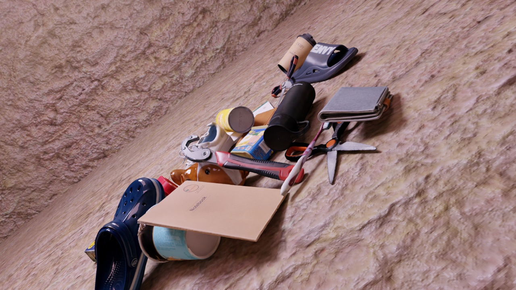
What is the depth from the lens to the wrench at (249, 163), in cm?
70.3
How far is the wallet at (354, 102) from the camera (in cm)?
65.3
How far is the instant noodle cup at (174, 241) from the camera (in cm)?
65.1
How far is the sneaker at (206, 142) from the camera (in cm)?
96.5
